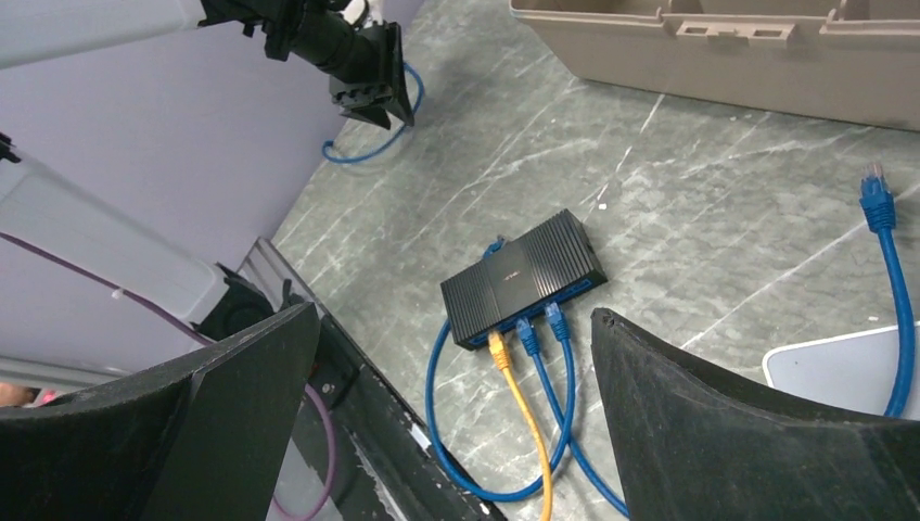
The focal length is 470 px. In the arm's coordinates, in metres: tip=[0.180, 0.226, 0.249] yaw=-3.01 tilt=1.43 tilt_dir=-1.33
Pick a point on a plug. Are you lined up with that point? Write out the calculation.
Plug: at (877, 201)
Going straight down, the gripper lands at: (674, 430)
Offset right in the image ≈ 0.145 m
Offset up in the image ≈ 0.107 m
Image right, in the arm's axes = (cos(yaw), sin(yaw)) = (cos(-3.01), sin(-3.01)) = (-0.991, -0.131)
Image up, in the arm's axes = (-sin(yaw), cos(yaw)) = (0.131, -0.991)
Move = offset right × image right + offset up × image up = 0.145 × (-0.991, -0.131) + 0.107 × (0.131, -0.991) = (-0.130, -0.125) m
Target = tip + move = (0.180, 0.226) + (-0.130, -0.125) = (0.050, 0.101) m
Distance to move = √((-0.130)² + (-0.125)²) = 0.180 m
Lined up (within 0.02 m)? 0.180 ≥ 0.02, so no
